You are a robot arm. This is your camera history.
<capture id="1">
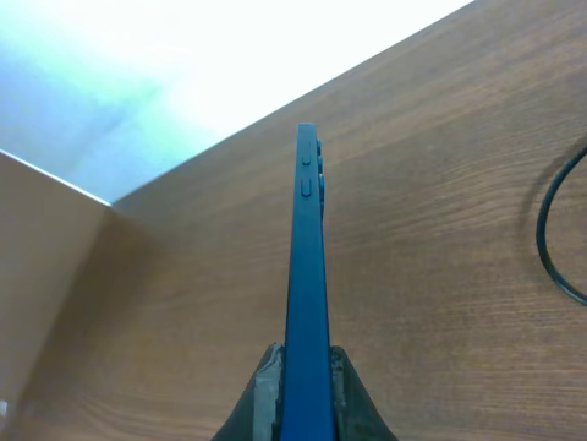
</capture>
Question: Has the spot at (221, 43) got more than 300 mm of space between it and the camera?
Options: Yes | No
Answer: Yes

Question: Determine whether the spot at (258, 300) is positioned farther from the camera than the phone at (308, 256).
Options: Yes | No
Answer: Yes

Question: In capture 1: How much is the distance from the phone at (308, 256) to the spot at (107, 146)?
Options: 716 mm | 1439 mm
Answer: 716 mm

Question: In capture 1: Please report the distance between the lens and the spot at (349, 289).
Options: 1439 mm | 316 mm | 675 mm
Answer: 316 mm

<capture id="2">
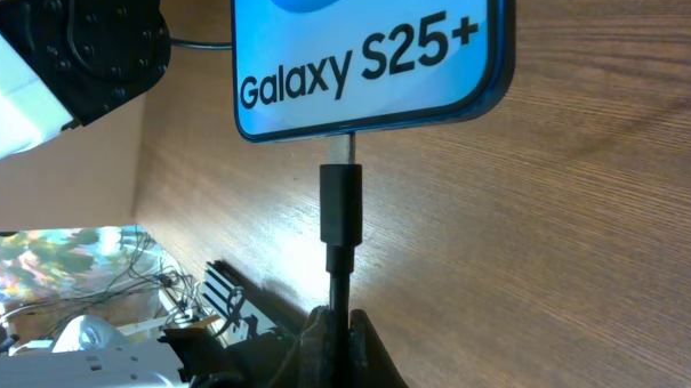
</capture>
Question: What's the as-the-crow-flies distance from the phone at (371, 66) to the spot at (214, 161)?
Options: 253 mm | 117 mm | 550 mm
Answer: 550 mm

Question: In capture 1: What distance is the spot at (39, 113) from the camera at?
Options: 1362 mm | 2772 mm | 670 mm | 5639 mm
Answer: 670 mm

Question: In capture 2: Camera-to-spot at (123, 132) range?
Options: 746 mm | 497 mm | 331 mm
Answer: 746 mm

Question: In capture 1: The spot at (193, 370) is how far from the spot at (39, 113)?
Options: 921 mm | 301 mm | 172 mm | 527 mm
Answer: 527 mm

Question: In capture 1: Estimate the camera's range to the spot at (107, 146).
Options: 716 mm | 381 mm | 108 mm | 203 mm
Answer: 716 mm

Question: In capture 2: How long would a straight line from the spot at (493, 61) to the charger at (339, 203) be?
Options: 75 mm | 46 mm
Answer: 46 mm

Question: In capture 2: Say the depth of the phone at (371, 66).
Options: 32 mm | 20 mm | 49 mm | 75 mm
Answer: 75 mm

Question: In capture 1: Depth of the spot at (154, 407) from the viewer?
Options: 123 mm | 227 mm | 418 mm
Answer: 418 mm

